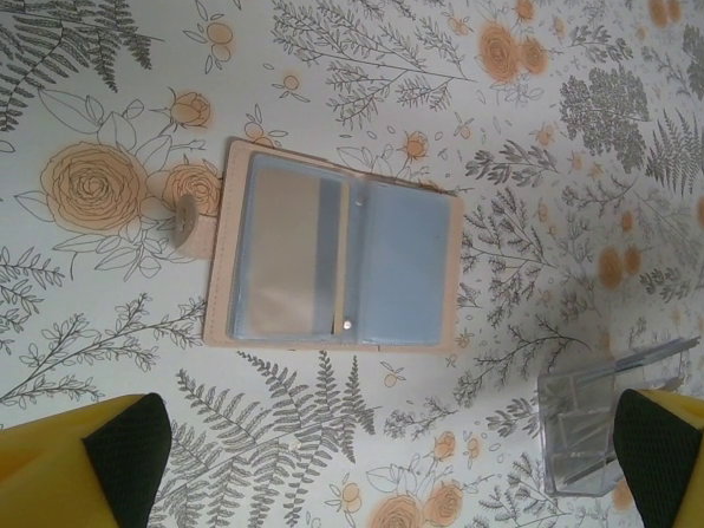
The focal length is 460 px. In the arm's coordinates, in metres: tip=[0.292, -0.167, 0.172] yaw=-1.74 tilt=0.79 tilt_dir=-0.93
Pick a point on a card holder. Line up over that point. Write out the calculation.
Card holder: at (337, 256)
Spot straight below the gripper: (204, 344)
Gap right in the image ~ 0.070 m
Gap up in the image ~ 0.043 m
Image right, in the arm's axes = (cos(yaw), sin(yaw)) = (cos(-1.74), sin(-1.74)) = (-0.168, -0.986)
Image up, in the arm's axes = (-sin(yaw), cos(yaw)) = (0.986, -0.168)
Move = gap right * image right + gap up * image up = 0.070 * (-0.168, -0.986) + 0.043 * (0.986, -0.168) = (0.031, -0.076) m
New position = tip + move = (0.292, -0.167) + (0.031, -0.076) = (0.323, -0.243) m
Distance to move = sqrt(0.031**2 + (-0.076)**2) = 0.082 m
Lined up to begin with (within 0.02 m)? 0.082 >= 0.02, so no
